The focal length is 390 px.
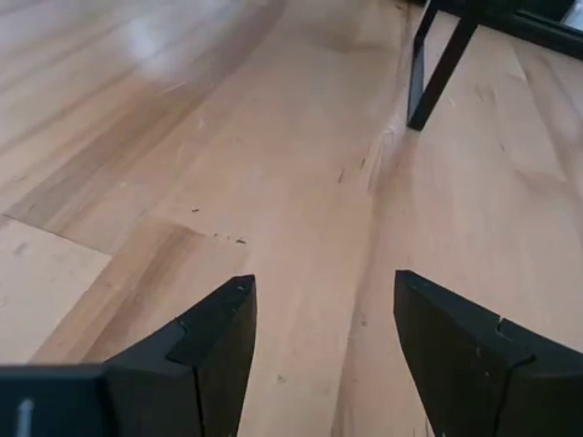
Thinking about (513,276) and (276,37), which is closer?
(513,276)

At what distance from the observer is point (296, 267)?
166mm

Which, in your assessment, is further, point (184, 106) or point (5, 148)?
point (184, 106)

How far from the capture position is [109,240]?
15.3 cm

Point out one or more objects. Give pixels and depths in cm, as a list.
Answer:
- stand [437, 75]: 24.7 cm
- bare table [324, 328]: 14.8 cm

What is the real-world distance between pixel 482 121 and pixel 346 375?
0.841 ft

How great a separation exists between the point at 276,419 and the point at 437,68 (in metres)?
0.221

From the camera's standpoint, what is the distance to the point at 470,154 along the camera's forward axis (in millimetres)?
270

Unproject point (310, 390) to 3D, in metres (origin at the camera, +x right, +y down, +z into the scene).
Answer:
(0.006, 0.058, 0.131)

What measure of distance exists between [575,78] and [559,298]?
15.95 inches

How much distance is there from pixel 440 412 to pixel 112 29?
0.300 m

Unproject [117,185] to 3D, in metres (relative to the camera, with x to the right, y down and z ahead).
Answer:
(-0.077, -0.015, 0.174)

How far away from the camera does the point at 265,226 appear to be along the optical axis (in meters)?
0.178

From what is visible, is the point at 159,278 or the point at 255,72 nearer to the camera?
the point at 159,278

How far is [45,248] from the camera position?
0.473 feet

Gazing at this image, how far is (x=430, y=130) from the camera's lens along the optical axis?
281 mm

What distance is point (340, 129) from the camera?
25.1 centimetres

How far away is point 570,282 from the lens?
0.201m
